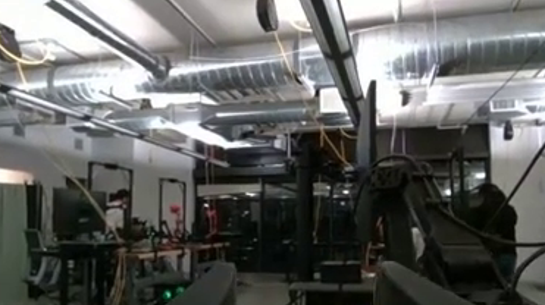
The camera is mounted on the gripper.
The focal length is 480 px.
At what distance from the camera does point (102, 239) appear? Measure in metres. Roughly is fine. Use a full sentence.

The range from the camera to point (102, 239) is 4.7 m.

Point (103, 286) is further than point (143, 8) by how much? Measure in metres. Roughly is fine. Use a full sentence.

The extra depth of point (103, 286) over point (143, 8) is 0.7 m.

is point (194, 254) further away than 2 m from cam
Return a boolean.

True

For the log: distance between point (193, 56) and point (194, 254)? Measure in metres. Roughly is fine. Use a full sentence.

Measured point to point, point (193, 56) and point (194, 254) are 2.4 m apart.

